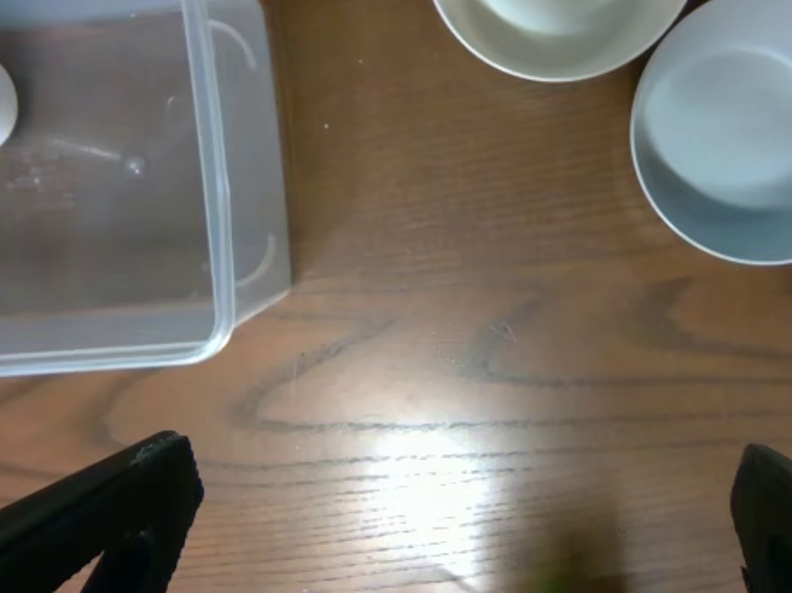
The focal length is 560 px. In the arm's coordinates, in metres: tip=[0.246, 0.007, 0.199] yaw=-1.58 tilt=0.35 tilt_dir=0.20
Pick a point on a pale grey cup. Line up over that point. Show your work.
Pale grey cup: at (779, 114)
Spot straight below the gripper: (488, 308)
Offset right in the picture ~ 0.145 m
Offset up in the picture ~ 0.101 m
Picture right, in the arm's axes = (cos(yaw), sin(yaw)) = (cos(-1.58), sin(-1.58)) = (-0.009, -1.000)
Picture up, in the arm's axes = (-sin(yaw), cos(yaw)) = (1.000, -0.009)
Move = offset right * picture right + offset up * picture up = 0.145 * (-0.009, -1.000) + 0.101 * (1.000, -0.009) = (0.100, -0.146) m
New position = tip + move = (0.246, 0.007) + (0.100, -0.146) = (0.346, -0.139) m
Length of the move = sqrt(0.100**2 + (-0.146)**2) = 0.177 m
Lined up before the move (within 0.02 m)? 0.177 >= 0.02, so no
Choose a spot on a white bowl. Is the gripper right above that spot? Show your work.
White bowl: at (555, 25)
Spot straight below the gripper: (488, 308)
Offset right in the picture ~ 0.033 m
Offset up in the picture ~ 0.147 m
Picture right, in the arm's axes = (cos(yaw), sin(yaw)) = (cos(-1.58), sin(-1.58)) = (-0.009, -1.000)
Picture up, in the arm's axes = (-sin(yaw), cos(yaw)) = (1.000, -0.009)
Move = offset right * picture right + offset up * picture up = 0.033 * (-0.009, -1.000) + 0.147 * (1.000, -0.009) = (0.147, -0.034) m
New position = tip + move = (0.246, 0.007) + (0.147, -0.034) = (0.393, -0.027) m
Length of the move = sqrt(0.147**2 + (-0.034)**2) = 0.151 m
Lined up (within 0.02 m)? 0.151 >= 0.02, so no
